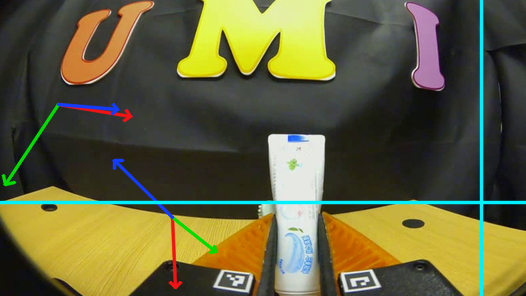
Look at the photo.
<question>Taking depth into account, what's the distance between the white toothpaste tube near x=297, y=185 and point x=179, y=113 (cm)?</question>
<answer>approximately 33.7 cm</answer>
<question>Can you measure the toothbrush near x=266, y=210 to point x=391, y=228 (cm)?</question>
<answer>approximately 31.8 cm</answer>
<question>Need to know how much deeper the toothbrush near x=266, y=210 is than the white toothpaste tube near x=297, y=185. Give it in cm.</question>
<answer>approximately 2.1 cm</answer>
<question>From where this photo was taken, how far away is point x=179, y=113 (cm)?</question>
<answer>approximately 39.7 cm</answer>
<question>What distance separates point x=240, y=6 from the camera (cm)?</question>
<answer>approximately 39.2 cm</answer>
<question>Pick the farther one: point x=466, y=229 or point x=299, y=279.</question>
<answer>point x=466, y=229</answer>
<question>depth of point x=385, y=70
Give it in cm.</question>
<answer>approximately 40.3 cm</answer>
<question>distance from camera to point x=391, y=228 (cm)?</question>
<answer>approximately 33.0 cm</answer>
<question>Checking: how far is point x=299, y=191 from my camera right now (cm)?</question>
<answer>approximately 13.4 cm</answer>
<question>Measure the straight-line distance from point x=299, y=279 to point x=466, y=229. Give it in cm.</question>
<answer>approximately 39.6 cm</answer>
